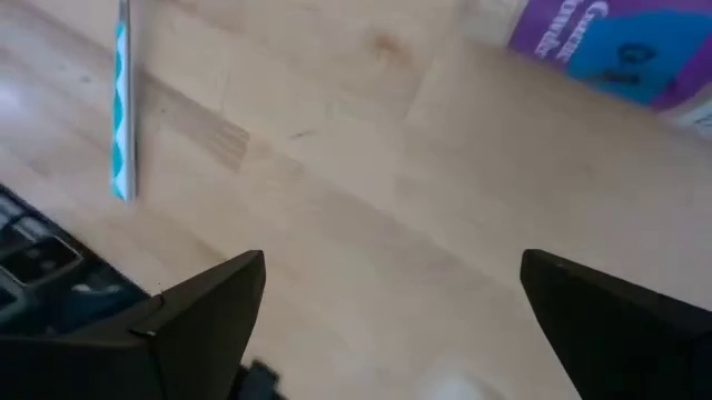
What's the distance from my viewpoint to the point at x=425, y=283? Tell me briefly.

7.6 inches or so.

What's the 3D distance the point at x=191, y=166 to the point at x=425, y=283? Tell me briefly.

approx 6.4 inches

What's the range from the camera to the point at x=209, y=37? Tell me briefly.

I'd estimate 7.5 inches.

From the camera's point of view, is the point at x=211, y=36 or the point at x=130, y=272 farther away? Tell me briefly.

The point at x=130, y=272 is more distant.

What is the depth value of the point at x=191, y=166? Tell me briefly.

Roughly 9.1 inches.

